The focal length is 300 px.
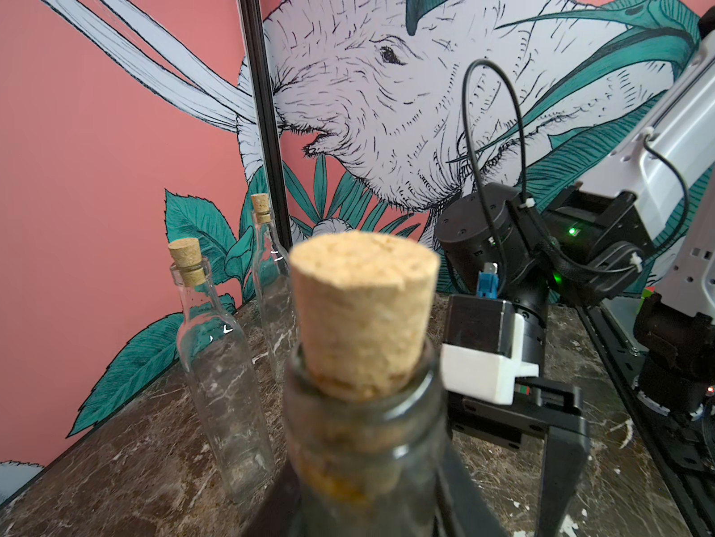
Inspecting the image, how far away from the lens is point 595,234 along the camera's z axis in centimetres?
22.0

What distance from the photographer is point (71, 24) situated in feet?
1.366

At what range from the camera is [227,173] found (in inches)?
26.91

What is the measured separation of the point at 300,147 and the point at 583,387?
74.4 cm

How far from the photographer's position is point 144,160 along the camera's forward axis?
518 mm

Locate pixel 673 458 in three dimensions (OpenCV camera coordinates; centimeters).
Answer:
(36.3, 20.3, 33.1)

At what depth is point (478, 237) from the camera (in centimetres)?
20.3

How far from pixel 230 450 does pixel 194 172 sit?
498mm

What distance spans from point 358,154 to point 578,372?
1.967 ft

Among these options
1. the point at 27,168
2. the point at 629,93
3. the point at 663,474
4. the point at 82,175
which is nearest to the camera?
the point at 663,474

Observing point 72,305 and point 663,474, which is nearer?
point 663,474

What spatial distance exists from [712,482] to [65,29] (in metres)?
0.938

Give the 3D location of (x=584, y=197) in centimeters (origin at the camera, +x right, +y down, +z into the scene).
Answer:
(19.7, -5.8, 24.9)

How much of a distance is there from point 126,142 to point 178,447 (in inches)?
17.03

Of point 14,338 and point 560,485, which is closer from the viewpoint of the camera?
point 560,485

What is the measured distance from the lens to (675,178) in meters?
0.219

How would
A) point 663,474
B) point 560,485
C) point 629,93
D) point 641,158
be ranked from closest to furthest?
point 560,485
point 641,158
point 663,474
point 629,93

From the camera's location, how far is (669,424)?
1.199 feet

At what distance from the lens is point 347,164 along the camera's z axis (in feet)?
2.441

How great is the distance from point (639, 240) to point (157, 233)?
2.168 feet

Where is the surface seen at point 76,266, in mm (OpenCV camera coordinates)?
(-394, -3, 443)

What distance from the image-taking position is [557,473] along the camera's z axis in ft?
0.519

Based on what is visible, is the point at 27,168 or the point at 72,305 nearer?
the point at 27,168
